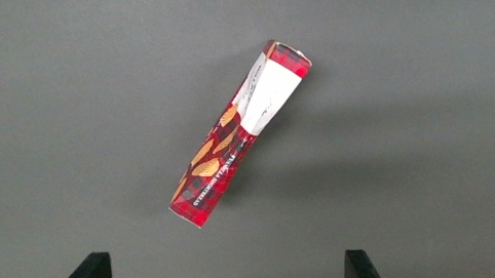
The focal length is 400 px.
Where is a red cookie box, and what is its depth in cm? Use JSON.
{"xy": [241, 132], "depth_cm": 40.1}
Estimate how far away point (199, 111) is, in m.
0.50
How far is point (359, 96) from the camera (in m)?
0.50
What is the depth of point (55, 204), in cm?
52.8
